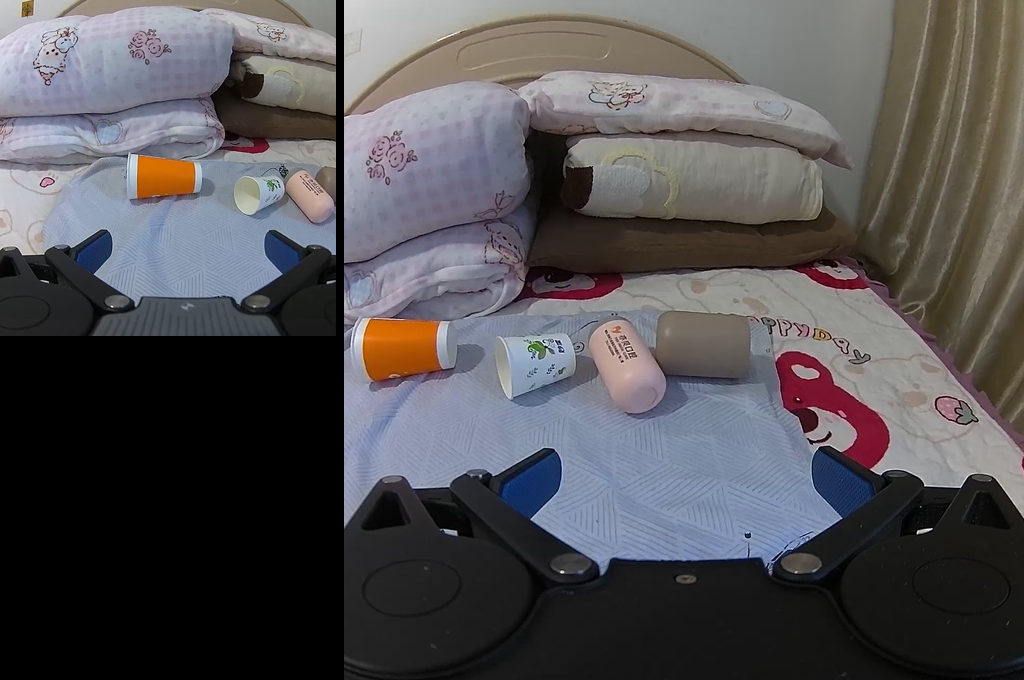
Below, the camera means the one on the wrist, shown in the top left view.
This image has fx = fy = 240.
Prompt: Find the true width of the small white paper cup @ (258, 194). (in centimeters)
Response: Something like 5.9 cm.

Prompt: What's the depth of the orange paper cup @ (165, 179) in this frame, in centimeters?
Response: 42.6 cm or so.

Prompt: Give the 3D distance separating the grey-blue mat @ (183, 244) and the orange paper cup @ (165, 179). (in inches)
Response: About 4.8 in apart.

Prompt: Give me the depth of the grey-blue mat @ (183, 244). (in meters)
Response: Approximately 0.371 m.

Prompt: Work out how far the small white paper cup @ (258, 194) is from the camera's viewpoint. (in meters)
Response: The depth is 0.395 m.

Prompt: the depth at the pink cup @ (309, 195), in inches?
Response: 15.8 in from the camera.

